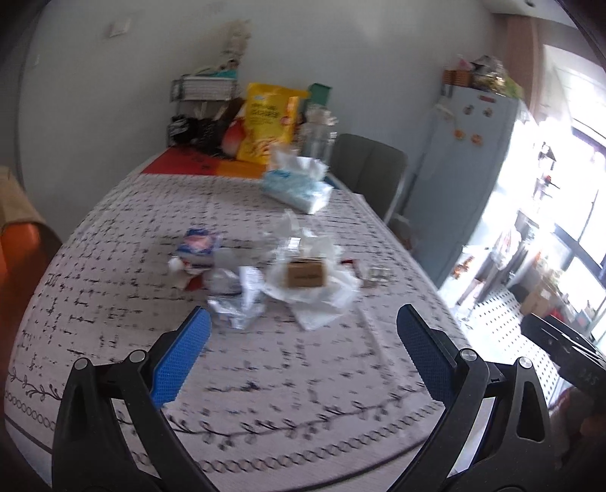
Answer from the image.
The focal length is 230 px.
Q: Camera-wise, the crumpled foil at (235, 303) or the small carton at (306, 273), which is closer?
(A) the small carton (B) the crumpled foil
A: B
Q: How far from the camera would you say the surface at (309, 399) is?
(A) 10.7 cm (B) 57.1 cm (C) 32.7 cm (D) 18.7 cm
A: D
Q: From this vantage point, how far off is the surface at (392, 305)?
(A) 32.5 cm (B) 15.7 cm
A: A
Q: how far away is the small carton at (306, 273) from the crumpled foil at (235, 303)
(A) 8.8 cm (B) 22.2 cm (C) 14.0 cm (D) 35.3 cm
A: A
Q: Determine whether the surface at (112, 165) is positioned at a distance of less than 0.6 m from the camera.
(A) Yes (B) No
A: B
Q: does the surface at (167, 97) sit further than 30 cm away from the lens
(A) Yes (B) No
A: A
